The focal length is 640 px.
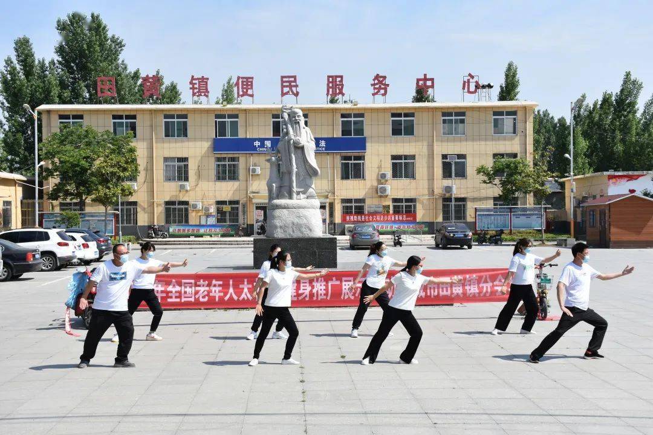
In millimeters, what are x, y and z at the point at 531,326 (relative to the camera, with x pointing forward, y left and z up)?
(10109, -3245, -1730)

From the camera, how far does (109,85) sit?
44969mm

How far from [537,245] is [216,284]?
2676 cm

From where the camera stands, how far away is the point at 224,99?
204 ft

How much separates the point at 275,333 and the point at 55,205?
38915 millimetres

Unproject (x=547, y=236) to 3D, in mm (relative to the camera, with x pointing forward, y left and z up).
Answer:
(39281, -13614, -1173)

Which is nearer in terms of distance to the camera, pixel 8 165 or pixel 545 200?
pixel 8 165

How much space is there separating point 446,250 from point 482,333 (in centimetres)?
2263

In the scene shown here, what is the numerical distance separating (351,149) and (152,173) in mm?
14017

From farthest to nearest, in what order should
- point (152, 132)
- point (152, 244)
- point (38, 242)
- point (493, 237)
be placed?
point (152, 132), point (493, 237), point (38, 242), point (152, 244)

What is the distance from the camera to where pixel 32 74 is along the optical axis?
47625mm

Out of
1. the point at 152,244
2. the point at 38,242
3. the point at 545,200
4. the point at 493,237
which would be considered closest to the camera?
the point at 152,244

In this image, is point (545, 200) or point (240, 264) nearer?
point (240, 264)

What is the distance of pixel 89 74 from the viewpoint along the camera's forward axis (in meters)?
49.6

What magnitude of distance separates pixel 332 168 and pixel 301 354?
120ft

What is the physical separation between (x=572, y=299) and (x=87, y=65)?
158ft

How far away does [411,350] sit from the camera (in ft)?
26.5

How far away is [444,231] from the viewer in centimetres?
3412

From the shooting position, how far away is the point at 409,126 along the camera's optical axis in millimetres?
45156

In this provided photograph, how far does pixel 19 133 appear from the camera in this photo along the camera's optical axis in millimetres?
47188

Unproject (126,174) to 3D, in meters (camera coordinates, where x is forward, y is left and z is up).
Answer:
(37.66, 11.80, 2.55)

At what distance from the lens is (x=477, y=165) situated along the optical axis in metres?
44.9

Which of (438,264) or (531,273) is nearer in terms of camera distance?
(531,273)
